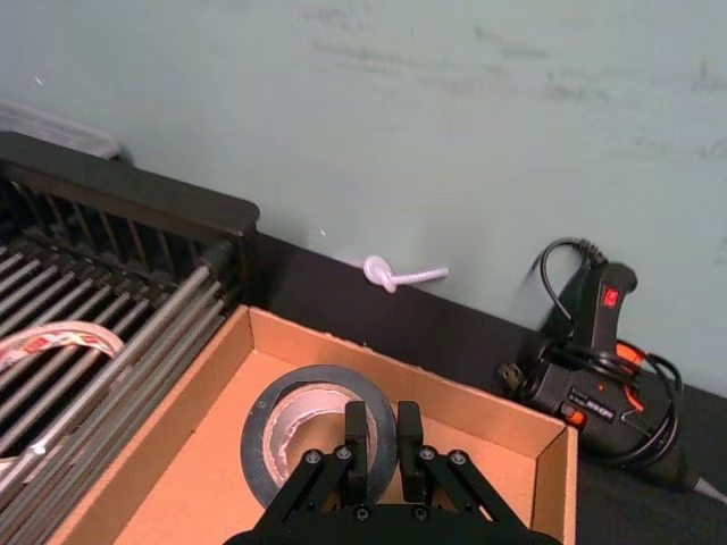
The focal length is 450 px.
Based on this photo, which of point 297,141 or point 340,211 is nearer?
point 297,141

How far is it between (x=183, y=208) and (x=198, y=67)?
12.4cm

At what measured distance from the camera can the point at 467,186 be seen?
0.958 ft

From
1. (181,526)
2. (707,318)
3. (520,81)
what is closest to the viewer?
(181,526)

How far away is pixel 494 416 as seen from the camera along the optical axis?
0.248m

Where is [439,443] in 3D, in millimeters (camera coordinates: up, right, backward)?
(-96, 43, -261)

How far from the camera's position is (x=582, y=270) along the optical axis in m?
0.293

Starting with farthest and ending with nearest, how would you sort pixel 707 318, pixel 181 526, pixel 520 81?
pixel 707 318 > pixel 520 81 > pixel 181 526

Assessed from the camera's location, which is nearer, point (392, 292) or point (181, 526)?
point (181, 526)

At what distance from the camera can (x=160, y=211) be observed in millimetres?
261

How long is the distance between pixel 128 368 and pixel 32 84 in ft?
1.156

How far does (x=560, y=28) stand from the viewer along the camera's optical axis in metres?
0.217

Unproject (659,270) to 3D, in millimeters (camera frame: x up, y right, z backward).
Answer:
(5, 181, -274)

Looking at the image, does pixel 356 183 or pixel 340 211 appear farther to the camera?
pixel 340 211

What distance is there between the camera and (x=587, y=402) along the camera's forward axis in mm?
245

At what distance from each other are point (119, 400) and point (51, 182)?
0.542 feet

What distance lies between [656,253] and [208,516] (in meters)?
0.292

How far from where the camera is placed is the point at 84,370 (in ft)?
0.868

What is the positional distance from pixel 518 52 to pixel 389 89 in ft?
0.252

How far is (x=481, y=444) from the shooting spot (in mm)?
262

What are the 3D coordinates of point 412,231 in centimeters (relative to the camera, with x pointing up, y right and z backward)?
(3.6, 3.5, -33.2)

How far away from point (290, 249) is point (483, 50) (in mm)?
212

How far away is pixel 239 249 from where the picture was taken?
0.257 meters
